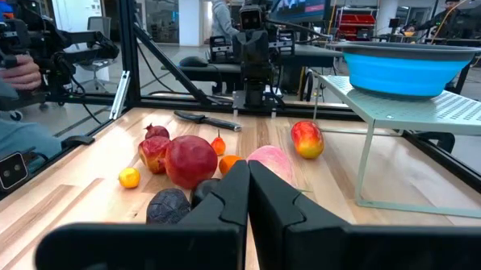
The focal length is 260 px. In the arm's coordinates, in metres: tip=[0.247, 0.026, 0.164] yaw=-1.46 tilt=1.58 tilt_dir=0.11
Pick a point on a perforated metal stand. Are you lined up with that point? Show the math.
Perforated metal stand: at (416, 112)
Where the gripper would land if lowered straight down: below the image
Gap right in the image ≈ 0.261 m
Gap up in the image ≈ 0.253 m
Image right, in the arm's axes = (cos(yaw), sin(yaw)) = (cos(-1.46), sin(-1.46)) = (0.111, -0.994)
Image up, in the arm's axes = (-sin(yaw), cos(yaw)) = (0.994, 0.111)
Move = gap right · image right + gap up · image up = 0.261 · (0.111, -0.994) + 0.253 · (0.994, 0.111) = (0.280, -0.231) m
New position = tip + move = (0.247, 0.026) + (0.280, -0.231) = (0.527, -0.205) m
Length of the move = √(0.280² + (-0.231)²) = 0.363 m
Lined up (within 0.02 m)? 0.363 ≥ 0.02, so no
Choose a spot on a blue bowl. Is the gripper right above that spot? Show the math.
Blue bowl: at (405, 67)
Where the gripper would land if lowered straight down: below the image
Gap right in the image ≈ 0.250 m
Gap up in the image ≈ 0.287 m
Image right, in the arm's axes = (cos(yaw), sin(yaw)) = (cos(-1.46), sin(-1.46)) = (0.111, -0.994)
Image up, in the arm's axes = (-sin(yaw), cos(yaw)) = (0.994, 0.111)
Move = gap right · image right + gap up · image up = 0.250 · (0.111, -0.994) + 0.287 · (0.994, 0.111) = (0.313, -0.217) m
New position = tip + move = (0.247, 0.026) + (0.313, -0.217) = (0.560, -0.191) m
Length of the move = √(0.313² + (-0.217)²) = 0.381 m
Lined up (within 0.02 m)? 0.381 ≥ 0.02, so no
